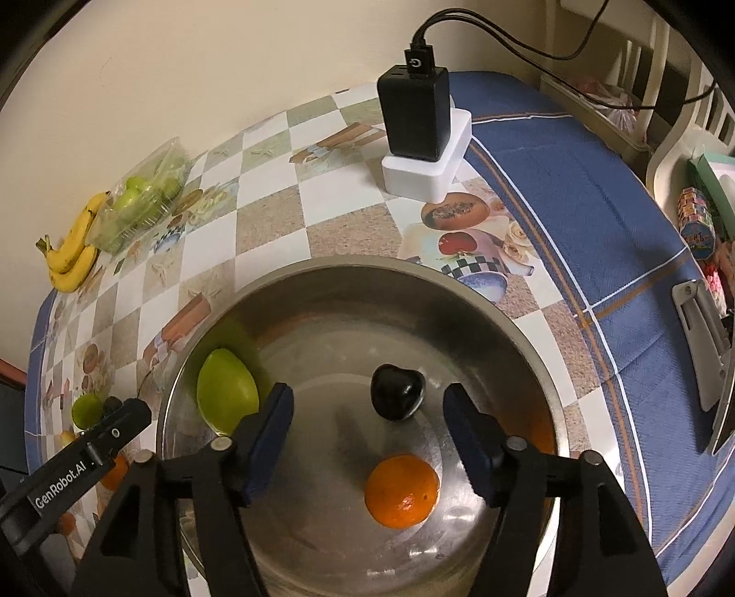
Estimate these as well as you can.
Please check if the dark fruit seen at (396, 390)'s width goes beyond 1 centimetre. Write 1 for yes and 0 for no. -> 1
How far back from the lens is the black charger? -> 12.5 centimetres.
